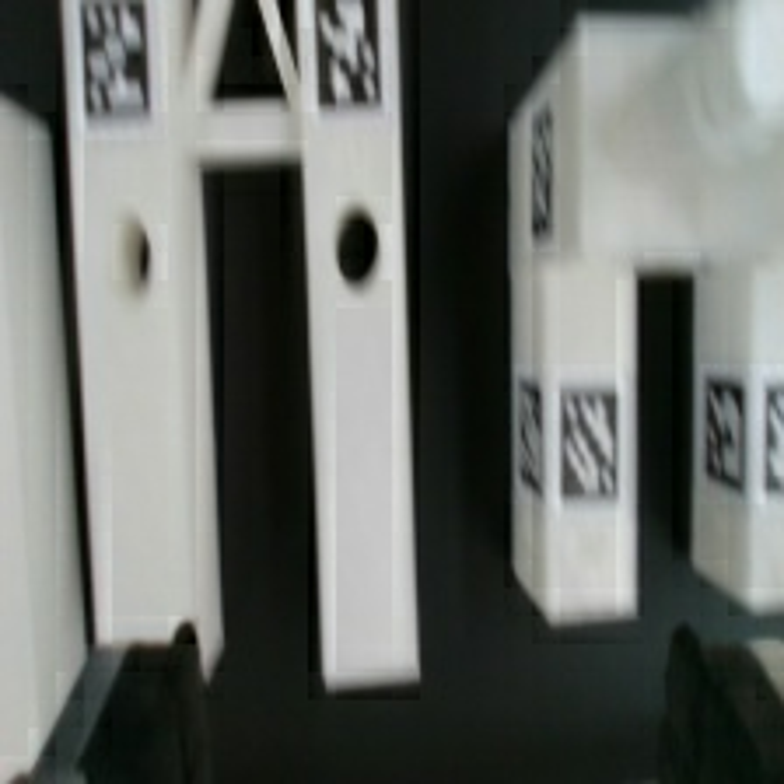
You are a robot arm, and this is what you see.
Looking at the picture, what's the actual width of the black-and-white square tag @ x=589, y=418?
0.018 m.
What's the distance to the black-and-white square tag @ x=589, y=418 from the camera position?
0.173 m.
